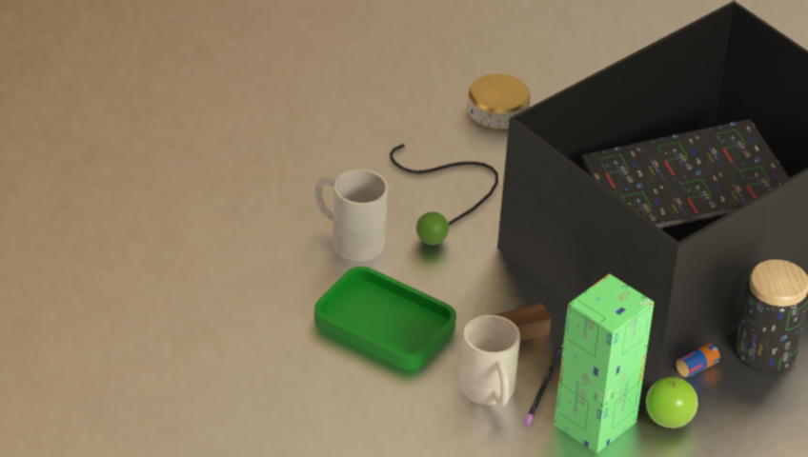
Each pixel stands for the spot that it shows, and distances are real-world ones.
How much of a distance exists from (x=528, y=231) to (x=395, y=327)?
0.696ft

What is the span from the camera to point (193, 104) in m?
3.888

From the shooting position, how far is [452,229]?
146.54 inches

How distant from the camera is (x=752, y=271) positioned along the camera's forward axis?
3503 millimetres

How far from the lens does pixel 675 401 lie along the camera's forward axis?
11.265 feet

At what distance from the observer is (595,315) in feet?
10.884

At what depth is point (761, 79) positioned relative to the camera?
3773mm

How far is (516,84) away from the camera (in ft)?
12.790

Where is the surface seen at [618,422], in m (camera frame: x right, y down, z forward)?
(0.259, 0.234, 3.436)

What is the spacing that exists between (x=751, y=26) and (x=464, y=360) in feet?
2.090

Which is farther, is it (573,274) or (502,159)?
(502,159)

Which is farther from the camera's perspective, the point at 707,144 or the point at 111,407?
the point at 707,144

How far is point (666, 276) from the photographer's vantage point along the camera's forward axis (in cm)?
343.4

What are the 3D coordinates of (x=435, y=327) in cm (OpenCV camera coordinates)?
(4.0, 12.5, 357.8)

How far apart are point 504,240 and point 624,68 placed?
0.270 meters

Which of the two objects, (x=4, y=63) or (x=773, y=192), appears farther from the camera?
(x=4, y=63)

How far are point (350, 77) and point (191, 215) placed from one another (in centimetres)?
36.2
